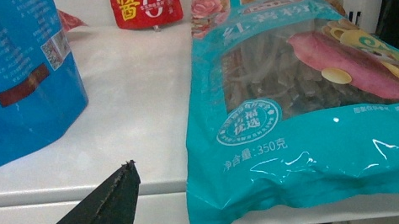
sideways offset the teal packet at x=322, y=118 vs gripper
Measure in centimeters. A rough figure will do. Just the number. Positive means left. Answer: -4
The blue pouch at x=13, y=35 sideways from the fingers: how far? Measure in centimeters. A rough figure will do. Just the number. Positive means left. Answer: 16
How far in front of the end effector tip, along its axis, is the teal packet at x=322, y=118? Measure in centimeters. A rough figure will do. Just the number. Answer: 9
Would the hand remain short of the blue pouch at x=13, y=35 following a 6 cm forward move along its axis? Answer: yep
